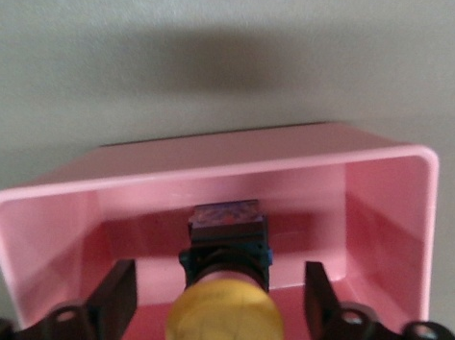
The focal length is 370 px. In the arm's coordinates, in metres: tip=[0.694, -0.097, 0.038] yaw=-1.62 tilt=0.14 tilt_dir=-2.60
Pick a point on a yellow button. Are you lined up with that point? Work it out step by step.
Yellow button: pixel (224, 326)
Spot straight below the gripper: (223, 277)
Offset right in the picture ≈ 0.000 m
Offset up in the picture ≈ 0.012 m, after correcting for the viewing angle (in raw pixels, the point is below the landing spot)
Picture right, in the arm's axes = (cos(yaw), sin(yaw)) = (cos(-1.62), sin(-1.62)) = (-0.049, -0.999)
Picture up, in the arm's axes = (-sin(yaw), cos(yaw)) = (0.999, -0.049)
Move = offset right × picture right + offset up × picture up = 0.000 × (-0.049, -0.999) + 0.012 × (0.999, -0.049) = (0.012, -0.001) m
Target = tip + move = (0.694, -0.097) + (0.012, -0.001) = (0.706, -0.098) m
Length of the move = √(0.012² + (-0.001)²) = 0.012 m
Lined up (within 0.02 m)? 0.012 < 0.02, so yes
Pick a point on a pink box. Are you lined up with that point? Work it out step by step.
Pink box: pixel (344, 193)
Spot straight below the gripper: (223, 277)
Offset right in the picture ≈ 0.067 m
Offset up in the picture ≈ 0.021 m
Picture right, in the arm's axes = (cos(yaw), sin(yaw)) = (cos(-1.62), sin(-1.62)) = (-0.049, -0.999)
Picture up, in the arm's axes = (-sin(yaw), cos(yaw)) = (0.999, -0.049)
Move = offset right × picture right + offset up × picture up = 0.067 × (-0.049, -0.999) + 0.021 × (0.999, -0.049) = (0.018, -0.068) m
Target = tip + move = (0.694, -0.097) + (0.018, -0.068) = (0.712, -0.165) m
Length of the move = √(0.018² + (-0.068)²) = 0.070 m
Lined up (within 0.02 m)? 0.070 ≥ 0.02, so no
